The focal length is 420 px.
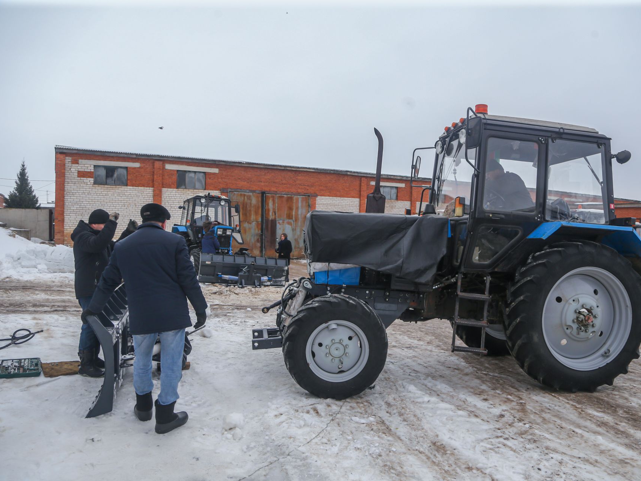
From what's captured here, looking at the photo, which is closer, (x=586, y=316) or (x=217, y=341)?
(x=586, y=316)

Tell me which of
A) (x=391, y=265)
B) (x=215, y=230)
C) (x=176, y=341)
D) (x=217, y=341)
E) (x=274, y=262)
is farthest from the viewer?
(x=215, y=230)

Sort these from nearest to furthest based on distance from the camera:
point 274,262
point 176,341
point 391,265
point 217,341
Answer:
point 176,341, point 391,265, point 217,341, point 274,262

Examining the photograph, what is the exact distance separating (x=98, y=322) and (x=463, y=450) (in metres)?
3.01

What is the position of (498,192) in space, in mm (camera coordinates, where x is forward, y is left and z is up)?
(4191, -1795, 486)

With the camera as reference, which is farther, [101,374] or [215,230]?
[215,230]

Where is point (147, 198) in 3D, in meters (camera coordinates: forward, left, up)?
(19.90, 7.99, 1.96)

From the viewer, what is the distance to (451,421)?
3.42 m

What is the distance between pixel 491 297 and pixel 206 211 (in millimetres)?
11624

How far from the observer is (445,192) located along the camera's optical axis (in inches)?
194

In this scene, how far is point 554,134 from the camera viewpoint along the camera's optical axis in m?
4.30

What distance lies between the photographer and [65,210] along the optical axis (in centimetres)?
1887

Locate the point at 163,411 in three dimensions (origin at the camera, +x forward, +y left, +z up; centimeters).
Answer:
(314, 115, -125)

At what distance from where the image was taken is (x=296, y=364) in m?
3.73

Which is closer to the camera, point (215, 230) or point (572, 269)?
point (572, 269)

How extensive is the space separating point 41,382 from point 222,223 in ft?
35.3

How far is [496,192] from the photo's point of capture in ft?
13.7

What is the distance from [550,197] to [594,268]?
2.67ft

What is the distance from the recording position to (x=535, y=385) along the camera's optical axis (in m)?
4.30

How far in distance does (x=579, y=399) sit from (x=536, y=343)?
684 millimetres

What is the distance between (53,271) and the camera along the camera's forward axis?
12171 millimetres

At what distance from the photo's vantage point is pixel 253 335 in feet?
15.0

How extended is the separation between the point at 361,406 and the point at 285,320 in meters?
1.26
